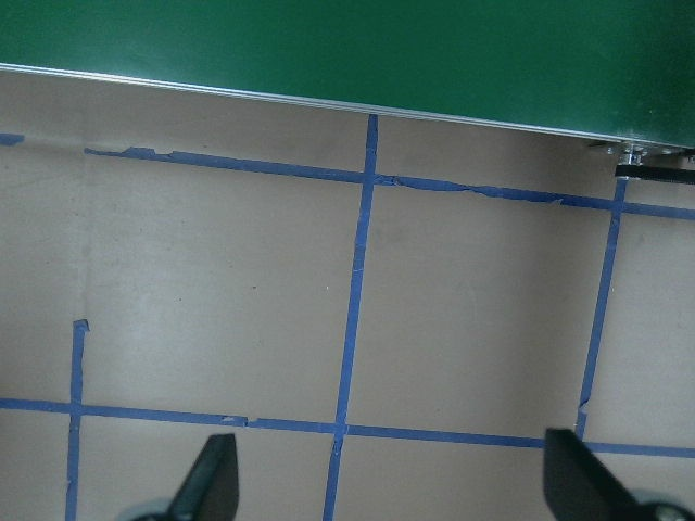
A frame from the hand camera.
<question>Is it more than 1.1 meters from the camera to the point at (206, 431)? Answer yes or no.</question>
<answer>no</answer>
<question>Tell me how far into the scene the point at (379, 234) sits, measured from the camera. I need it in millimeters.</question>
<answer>Estimated at 467 millimeters.</answer>
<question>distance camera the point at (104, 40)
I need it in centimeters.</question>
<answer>It's roughly 36.6 centimeters from the lens.</answer>
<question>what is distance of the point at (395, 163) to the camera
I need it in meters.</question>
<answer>The depth is 0.460 meters.</answer>
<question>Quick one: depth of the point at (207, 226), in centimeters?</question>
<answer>45.6 centimeters from the camera.</answer>
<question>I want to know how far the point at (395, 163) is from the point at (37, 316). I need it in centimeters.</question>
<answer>Straight line: 35.5 centimeters.</answer>
